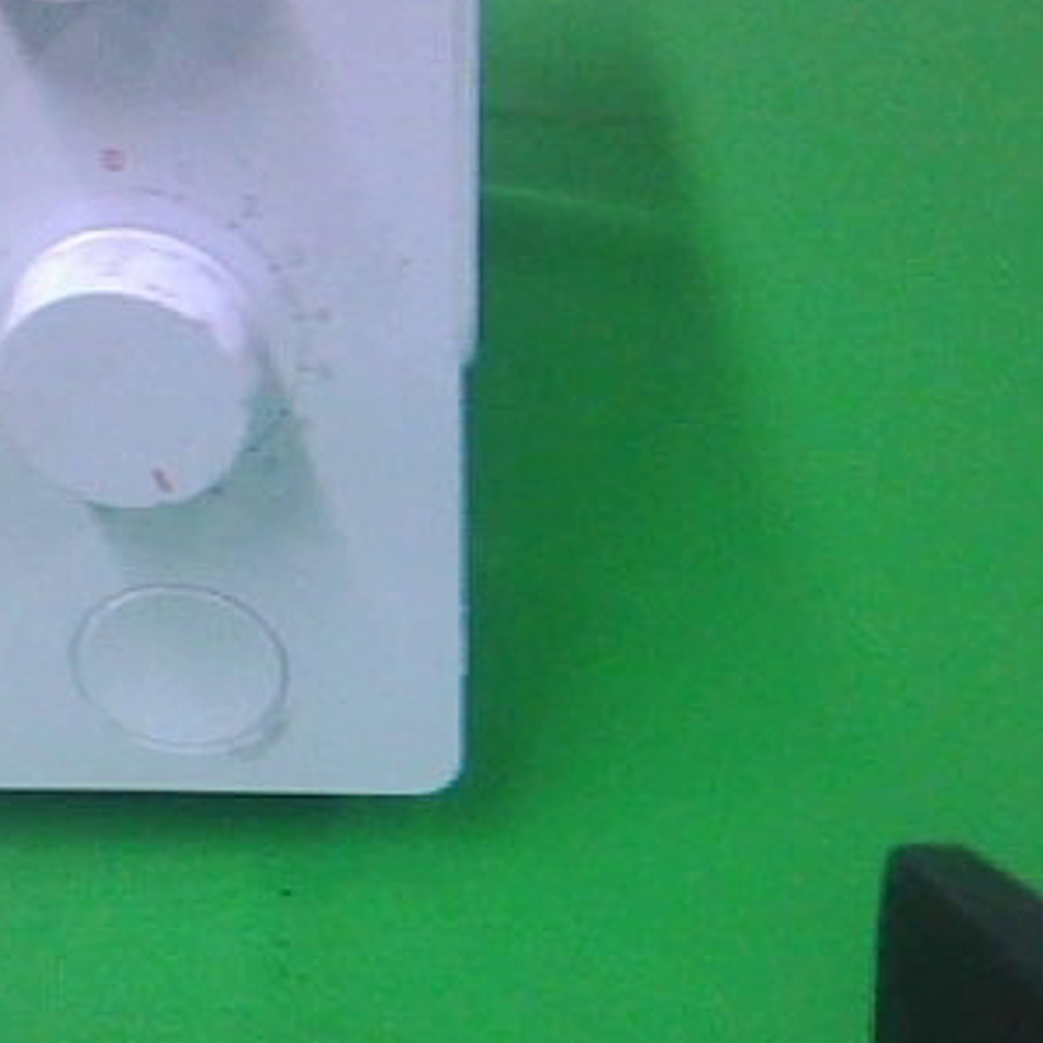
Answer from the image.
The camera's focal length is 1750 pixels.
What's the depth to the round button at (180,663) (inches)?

Depth: 11.2 inches.

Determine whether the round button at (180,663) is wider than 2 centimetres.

yes

